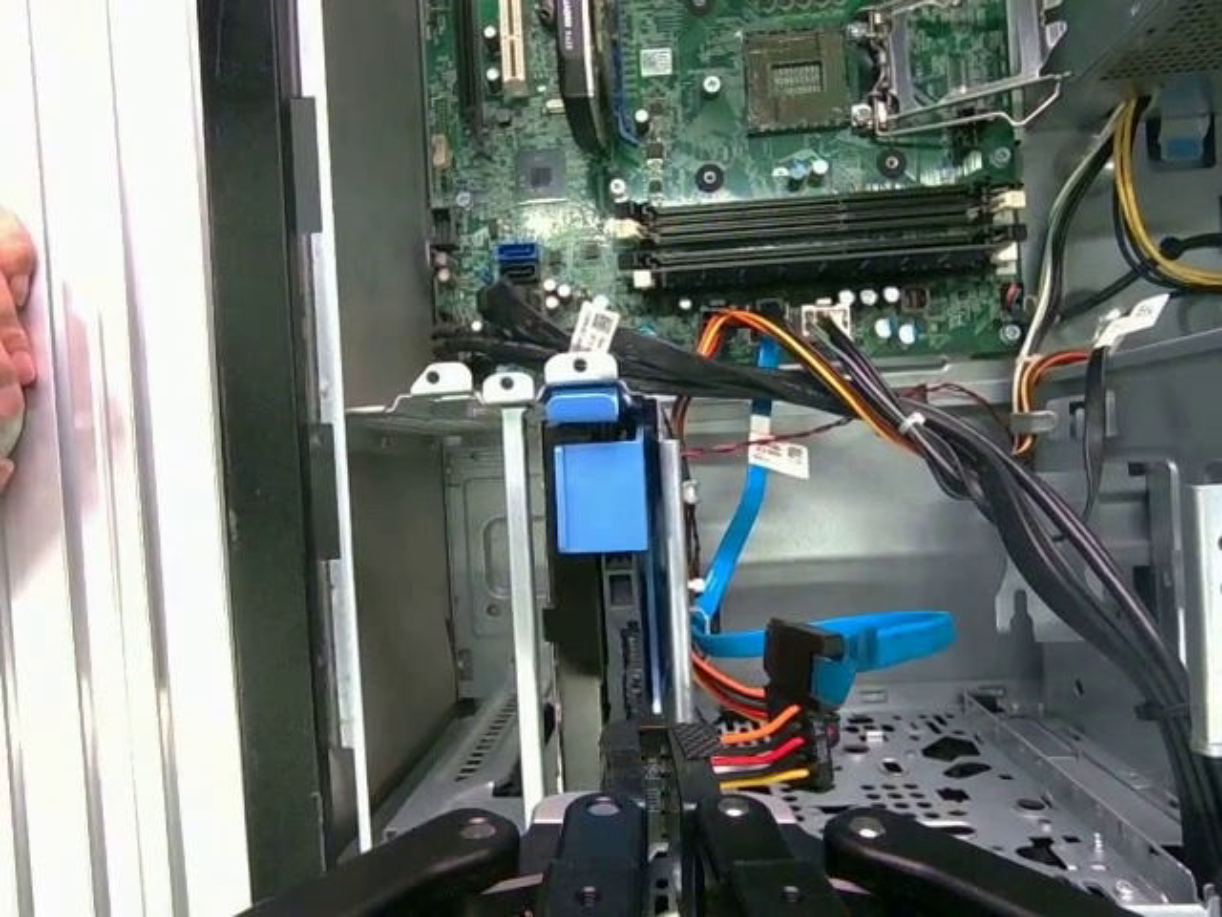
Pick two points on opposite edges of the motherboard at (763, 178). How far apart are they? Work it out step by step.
Real size ≈ 24.4 cm
Opposite edges: (430, 178), (1016, 178)
Size in the image = 1016 - 430 = 586 px
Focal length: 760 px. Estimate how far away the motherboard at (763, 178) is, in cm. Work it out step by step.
Distance = focal length × real size / size in the image = 760 × 24.4 / 586 = 31.6 cm
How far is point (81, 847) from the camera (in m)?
0.365
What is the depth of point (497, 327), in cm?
28.5
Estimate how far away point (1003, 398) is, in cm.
31.2
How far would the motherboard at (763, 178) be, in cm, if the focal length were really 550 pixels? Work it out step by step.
Distance = focal length × real size / size in the image = 550 × 24.4 / 586 = 22.9 cm
